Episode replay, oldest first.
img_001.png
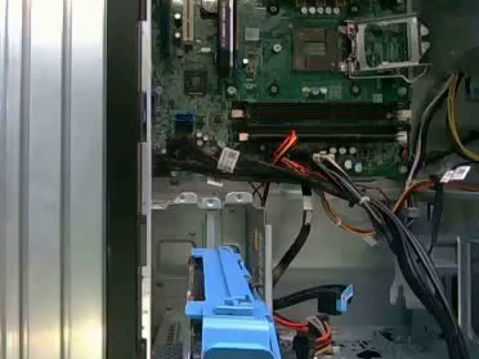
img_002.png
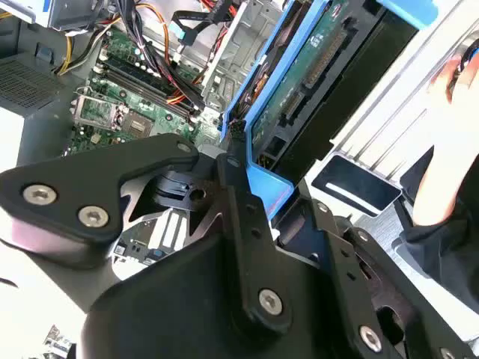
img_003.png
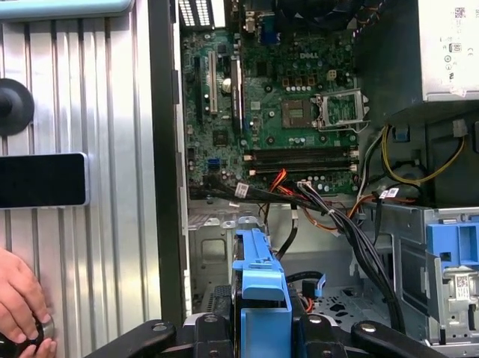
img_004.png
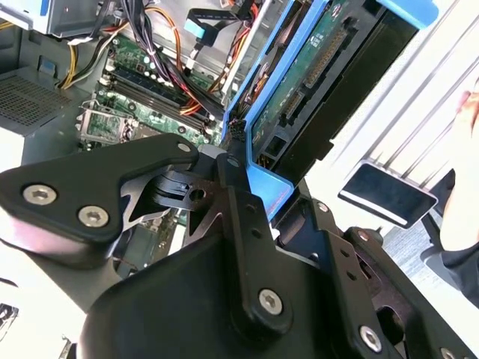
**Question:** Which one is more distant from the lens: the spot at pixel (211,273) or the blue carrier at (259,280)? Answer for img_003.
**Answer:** spot at pixel (211,273)

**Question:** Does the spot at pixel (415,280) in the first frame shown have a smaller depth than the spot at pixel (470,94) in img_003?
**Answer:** No.

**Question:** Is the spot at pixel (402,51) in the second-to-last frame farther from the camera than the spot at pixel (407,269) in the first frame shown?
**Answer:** No.

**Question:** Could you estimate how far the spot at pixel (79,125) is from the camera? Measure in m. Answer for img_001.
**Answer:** 0.471

